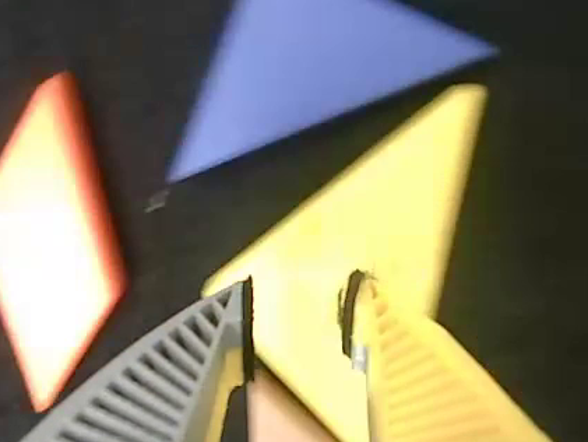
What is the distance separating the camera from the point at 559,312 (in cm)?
14.8

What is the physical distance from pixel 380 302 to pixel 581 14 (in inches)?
2.90

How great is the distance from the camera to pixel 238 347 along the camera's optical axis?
11.4 cm

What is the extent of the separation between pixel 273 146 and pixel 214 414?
0.199ft

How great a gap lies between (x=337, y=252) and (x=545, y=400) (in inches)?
2.53

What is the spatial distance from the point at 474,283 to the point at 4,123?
11.2cm

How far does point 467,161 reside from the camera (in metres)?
0.140

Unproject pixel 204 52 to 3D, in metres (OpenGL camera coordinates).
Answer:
(-0.019, 0.036, -0.135)

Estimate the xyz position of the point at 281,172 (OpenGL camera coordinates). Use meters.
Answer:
(-0.003, 0.011, -0.141)

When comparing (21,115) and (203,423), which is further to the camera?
(21,115)

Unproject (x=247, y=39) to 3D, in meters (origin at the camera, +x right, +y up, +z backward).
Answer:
(-0.009, 0.036, -0.127)

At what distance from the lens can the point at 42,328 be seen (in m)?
0.145

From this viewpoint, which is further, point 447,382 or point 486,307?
point 486,307

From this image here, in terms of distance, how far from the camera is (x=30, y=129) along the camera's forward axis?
135 millimetres

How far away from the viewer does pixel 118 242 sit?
0.481 feet

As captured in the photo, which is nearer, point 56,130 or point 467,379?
point 467,379

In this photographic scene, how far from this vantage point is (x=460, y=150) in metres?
0.137

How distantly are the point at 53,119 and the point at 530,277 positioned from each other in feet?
0.367

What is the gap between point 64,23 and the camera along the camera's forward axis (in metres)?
0.134

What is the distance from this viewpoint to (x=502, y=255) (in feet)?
0.477
